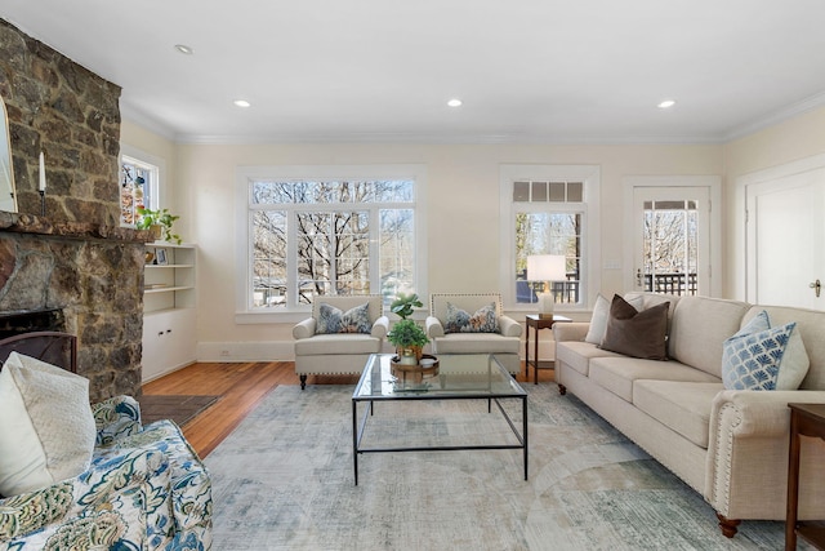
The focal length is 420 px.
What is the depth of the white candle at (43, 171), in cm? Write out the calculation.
Opposite edges: (42, 151), (43, 192)
Physical span ≈ 25.4 cm
Apparent span = √((43 - 42)² + (192 - 151)²) = 41 px
Depth = focal length · physical span / apparent span = 420 · 25.4 / 41 = 260.2 cm
